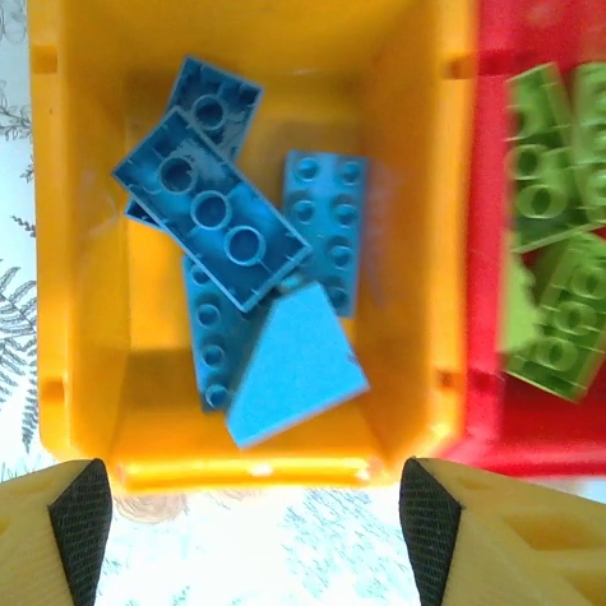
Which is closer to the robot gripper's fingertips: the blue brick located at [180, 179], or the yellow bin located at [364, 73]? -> The blue brick
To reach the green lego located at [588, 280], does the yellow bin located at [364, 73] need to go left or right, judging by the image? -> Right
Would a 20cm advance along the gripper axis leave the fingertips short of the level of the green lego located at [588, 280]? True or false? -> False
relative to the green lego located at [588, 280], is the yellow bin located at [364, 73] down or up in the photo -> Up
